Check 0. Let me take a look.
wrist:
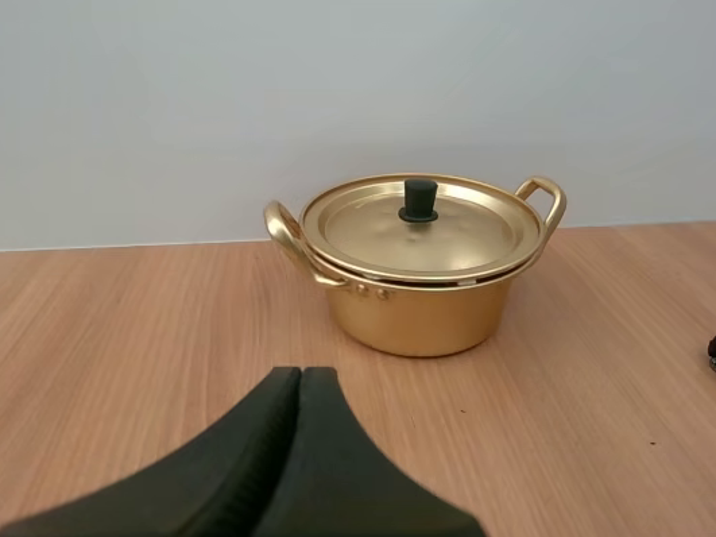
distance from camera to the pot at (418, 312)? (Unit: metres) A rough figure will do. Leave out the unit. 0.33
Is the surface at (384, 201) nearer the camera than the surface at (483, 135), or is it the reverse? surface at (384, 201)
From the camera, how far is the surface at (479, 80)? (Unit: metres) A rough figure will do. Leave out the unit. 0.45
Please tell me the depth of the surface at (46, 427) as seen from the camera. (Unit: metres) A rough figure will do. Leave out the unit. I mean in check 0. 0.30
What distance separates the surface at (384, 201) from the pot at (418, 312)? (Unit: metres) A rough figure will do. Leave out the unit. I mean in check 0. 0.11
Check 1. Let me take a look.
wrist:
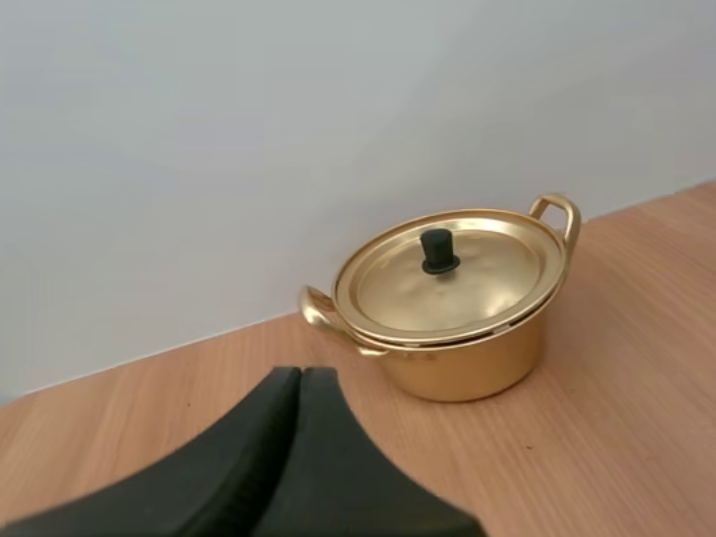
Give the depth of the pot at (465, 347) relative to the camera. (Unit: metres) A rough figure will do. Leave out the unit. 0.33
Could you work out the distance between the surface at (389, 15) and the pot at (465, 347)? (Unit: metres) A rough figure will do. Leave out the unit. 0.27
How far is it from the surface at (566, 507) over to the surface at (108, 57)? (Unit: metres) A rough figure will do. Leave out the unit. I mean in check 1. 0.43
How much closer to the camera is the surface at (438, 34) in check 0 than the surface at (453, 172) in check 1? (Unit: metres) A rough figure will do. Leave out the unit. 0.06
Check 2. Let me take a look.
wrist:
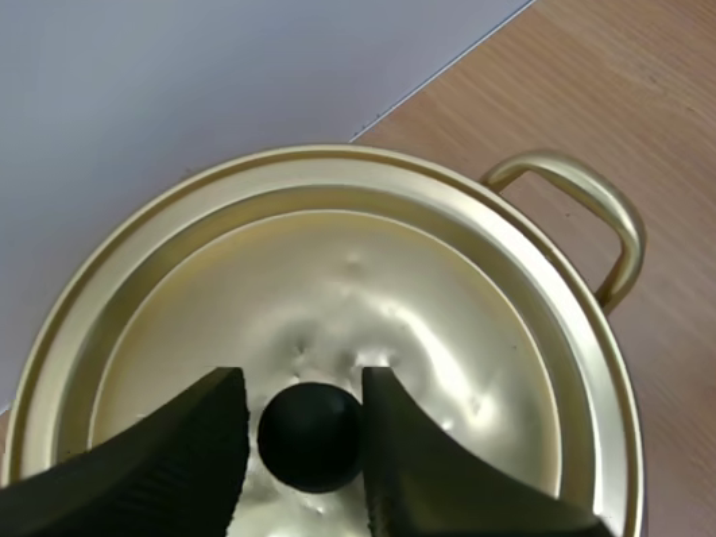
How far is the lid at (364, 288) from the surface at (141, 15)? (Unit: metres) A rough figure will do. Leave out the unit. 0.09
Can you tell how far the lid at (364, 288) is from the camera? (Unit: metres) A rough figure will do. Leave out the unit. 0.15
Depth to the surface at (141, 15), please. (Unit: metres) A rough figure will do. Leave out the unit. 0.13
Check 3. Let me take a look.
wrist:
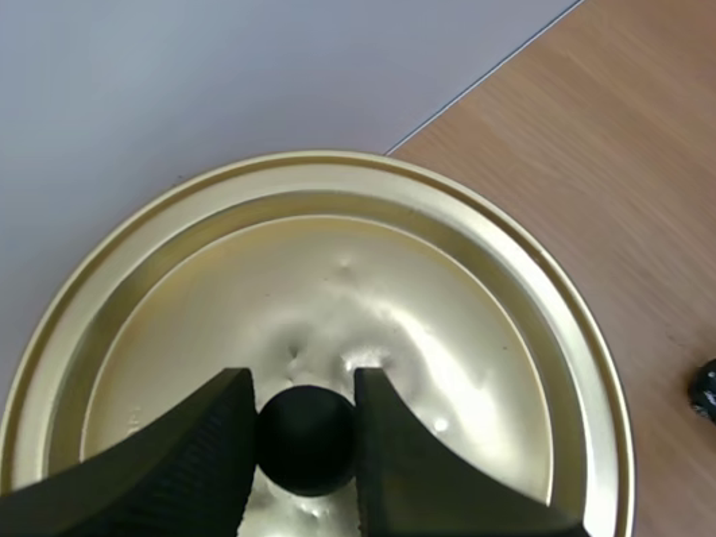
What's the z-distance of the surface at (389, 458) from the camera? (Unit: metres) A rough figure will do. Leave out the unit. 0.08
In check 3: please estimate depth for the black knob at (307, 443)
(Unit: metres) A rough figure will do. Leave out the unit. 0.12
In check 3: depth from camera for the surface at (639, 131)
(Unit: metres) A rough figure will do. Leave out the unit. 0.33
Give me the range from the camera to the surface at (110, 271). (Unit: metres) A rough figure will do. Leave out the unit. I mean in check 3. 0.15
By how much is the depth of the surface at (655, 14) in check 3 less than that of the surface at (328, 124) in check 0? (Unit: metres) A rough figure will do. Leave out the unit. 0.10
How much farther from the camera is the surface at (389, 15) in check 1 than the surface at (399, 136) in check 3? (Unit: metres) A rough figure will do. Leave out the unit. 0.10
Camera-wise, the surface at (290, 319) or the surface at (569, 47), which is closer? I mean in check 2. surface at (290, 319)
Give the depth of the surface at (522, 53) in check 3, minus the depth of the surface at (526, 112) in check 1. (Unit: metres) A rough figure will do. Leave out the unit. -0.13
